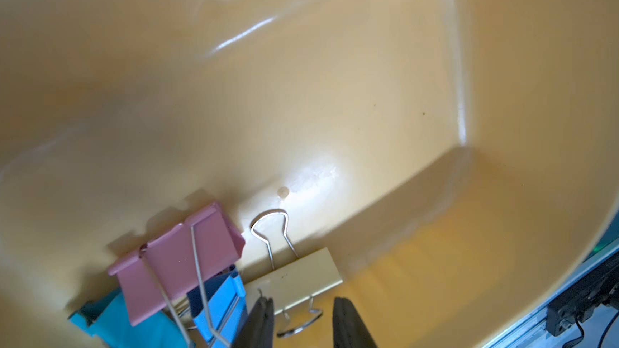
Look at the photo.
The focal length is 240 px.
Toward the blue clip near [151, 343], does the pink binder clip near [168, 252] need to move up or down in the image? down
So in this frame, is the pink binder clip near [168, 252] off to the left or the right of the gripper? left
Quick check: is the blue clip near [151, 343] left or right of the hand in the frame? left
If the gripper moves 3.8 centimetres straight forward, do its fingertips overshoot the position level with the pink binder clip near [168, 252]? yes
